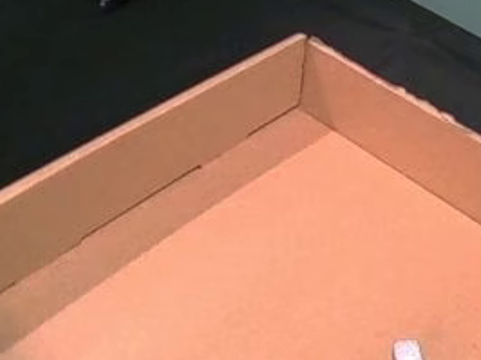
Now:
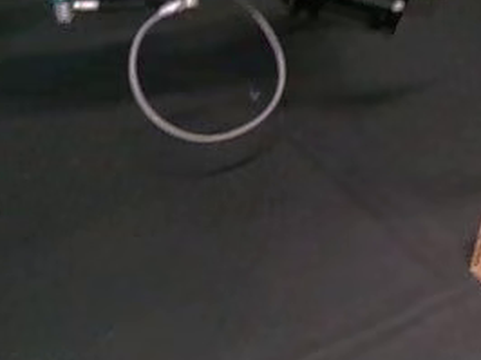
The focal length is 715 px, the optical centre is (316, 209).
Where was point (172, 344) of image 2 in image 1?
out of view
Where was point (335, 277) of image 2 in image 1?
out of view
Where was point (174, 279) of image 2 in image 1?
out of view
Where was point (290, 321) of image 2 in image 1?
out of view
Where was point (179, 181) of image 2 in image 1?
out of view
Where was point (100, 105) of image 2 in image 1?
out of view
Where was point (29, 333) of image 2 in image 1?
out of view
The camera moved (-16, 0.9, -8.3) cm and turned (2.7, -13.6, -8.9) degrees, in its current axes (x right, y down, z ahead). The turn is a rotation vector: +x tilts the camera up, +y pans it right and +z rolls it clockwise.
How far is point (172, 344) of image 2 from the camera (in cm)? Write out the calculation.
In image 1: out of view, so can't triangulate
Depth ≈ 30.7 cm
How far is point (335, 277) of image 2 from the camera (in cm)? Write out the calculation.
In image 1: out of view, so can't triangulate
Depth ≈ 33.9 cm
